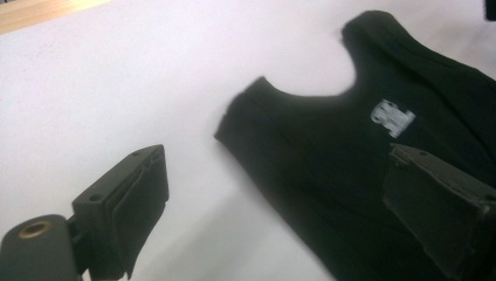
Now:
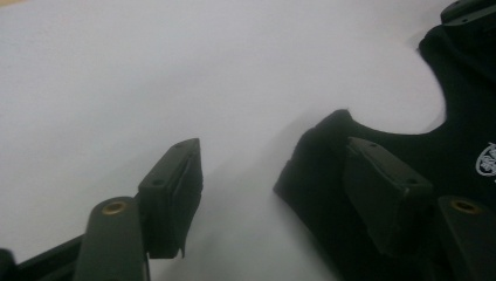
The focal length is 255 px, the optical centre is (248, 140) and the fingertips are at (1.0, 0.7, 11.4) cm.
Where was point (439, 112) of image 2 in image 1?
[350, 82]
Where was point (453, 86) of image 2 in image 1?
[364, 63]
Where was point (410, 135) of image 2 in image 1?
[323, 97]
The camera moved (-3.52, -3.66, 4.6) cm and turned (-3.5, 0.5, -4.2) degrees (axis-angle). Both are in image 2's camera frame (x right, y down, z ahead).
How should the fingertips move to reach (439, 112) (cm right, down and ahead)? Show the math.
In image 1: (350, 82)
Lens distortion: small
Corrected for the turn = (350, 82) rotated by (3.5, -0.5, 4.2) degrees = (354, 73)
Parallax in x = 354 − 439 = -85 px
Pixels from centre = 354 − 248 = 106 px
Depth = (focal length × move right − pixels from centre × move ahead) ÷ parallax = (255 × (-3.52) − 106 × 4.6) ÷ (-85) = (-897.6 − 487.6) ÷ (-85) = -1385.2 ÷ (-85) = 16.3 cm
Right of the camera = (x − centre x) × depth ÷ focal length = (439 − 248) × 16.3 ÷ 255 = 12.2 cm
Down from the camera = (y − centre y) × depth ÷ focal length = (112 − 140) × 16.3 ÷ 255 = -1.8 cm
From the fingertips = (right, down, depth) − fingertips = (12.2, -1.8, 16.3) − (1.0, 0.7, 11.4) = (11.2, -2.5, 4.9) cm
If I closed now, would that point be between the fingertips? no
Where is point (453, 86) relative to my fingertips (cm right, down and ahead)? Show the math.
In image 1: (364, 63)
Lens distortion: small
Corrected for the turn = (364, 63) rotated by (3.5, -0.5, 4.2) degrees = (370, 55)
Parallax in x = 370 − 453 = -83 px
Pixels from centre = 370 − 248 = 122 px
Depth = (focal length × move right − pixels from centre × move ahead) ÷ parallax = (255 × (-3.52) − 122 × 4.6) ÷ (-83) = (-897.6 − 561.2) ÷ (-83) = -1458.8 ÷ (-83) = 17.6 cm
Right of the camera ≈ 14.3 cm
Down from the camera ≈ -3.8 cm
From the fingertips = (right, down, depth) − fingertips = (14.3, -3.8, 17.6) − (1.0, 0.7, 11.4) = (13.3, -4.5, 6.2) cm
If I closed now, would that point be between the fingertips? no
